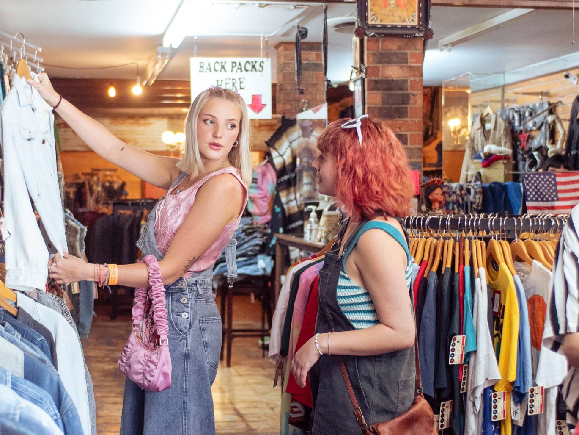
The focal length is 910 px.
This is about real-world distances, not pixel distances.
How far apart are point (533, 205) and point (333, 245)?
340 centimetres

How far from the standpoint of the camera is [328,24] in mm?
5977

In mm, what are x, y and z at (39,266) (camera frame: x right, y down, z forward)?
(-693, 136, 2504)

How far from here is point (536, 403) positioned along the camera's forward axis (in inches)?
118

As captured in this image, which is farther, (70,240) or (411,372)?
(70,240)

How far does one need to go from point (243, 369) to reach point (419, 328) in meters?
4.35

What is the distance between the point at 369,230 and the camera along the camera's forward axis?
2.48 metres

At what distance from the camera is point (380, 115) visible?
5719mm

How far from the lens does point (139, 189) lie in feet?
52.9

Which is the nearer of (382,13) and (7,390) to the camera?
(7,390)

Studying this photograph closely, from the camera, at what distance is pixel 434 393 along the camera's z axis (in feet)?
9.98

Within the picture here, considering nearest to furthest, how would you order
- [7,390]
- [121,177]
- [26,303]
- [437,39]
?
1. [7,390]
2. [26,303]
3. [437,39]
4. [121,177]

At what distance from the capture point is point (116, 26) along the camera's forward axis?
306 inches

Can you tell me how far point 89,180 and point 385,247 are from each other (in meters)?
11.2

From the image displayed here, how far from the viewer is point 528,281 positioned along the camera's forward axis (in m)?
3.16

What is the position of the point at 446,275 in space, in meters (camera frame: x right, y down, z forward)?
(0.52, 0.19, 3.06)

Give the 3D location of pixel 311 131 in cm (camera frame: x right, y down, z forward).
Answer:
(15, -59, 642)

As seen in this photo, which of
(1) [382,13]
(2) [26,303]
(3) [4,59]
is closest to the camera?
(2) [26,303]

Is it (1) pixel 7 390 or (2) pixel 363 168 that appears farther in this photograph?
(2) pixel 363 168

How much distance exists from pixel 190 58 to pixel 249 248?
2.13 m

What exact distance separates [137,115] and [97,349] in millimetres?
6481

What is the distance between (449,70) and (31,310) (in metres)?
5.73

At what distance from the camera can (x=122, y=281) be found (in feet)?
8.83
